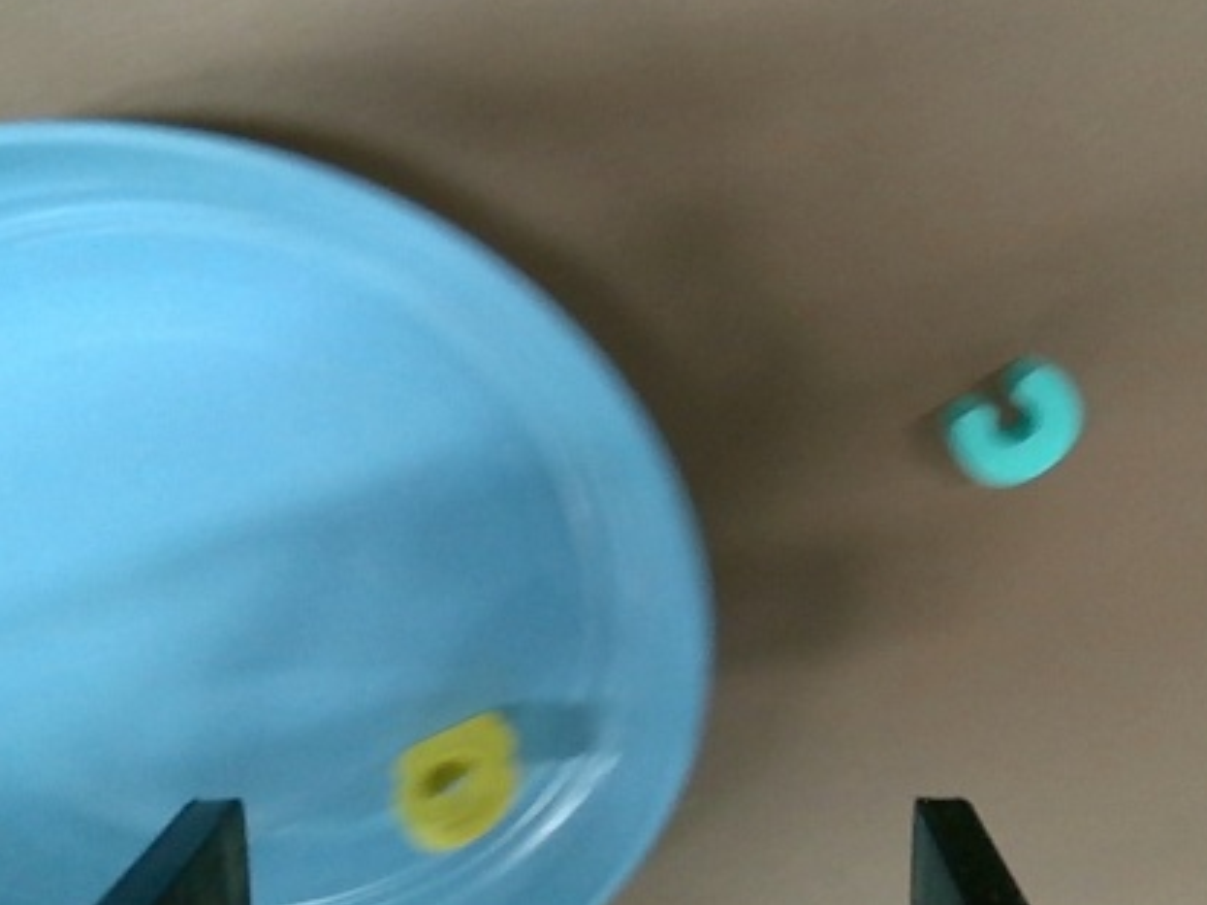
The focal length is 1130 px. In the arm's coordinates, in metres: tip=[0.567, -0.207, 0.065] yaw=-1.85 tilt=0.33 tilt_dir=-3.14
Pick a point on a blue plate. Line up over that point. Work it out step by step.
Blue plate: at (65, 446)
Going straight down, the gripper lands at: (570, 590)
Gap right in the image ≈ -0.089 m
Gap up in the image ≈ 0.035 m
Image right, in the arm's axes = (cos(yaw), sin(yaw)) = (cos(-1.85), sin(-1.85)) = (-0.276, -0.961)
Image up, in the arm's axes = (-sin(yaw), cos(yaw)) = (0.961, -0.276)
Move = gap right × image right + gap up × image up = -0.089 × (-0.276, -0.961) + 0.035 × (0.961, -0.276) = (0.058, 0.076) m
Target = tip + move = (0.567, -0.207) + (0.058, 0.076) = (0.625, -0.131) m
Length of the move = √(0.058² + 0.076²) = 0.096 m
Lined up already (within 0.02 m)? 0.096 ≥ 0.02, so no
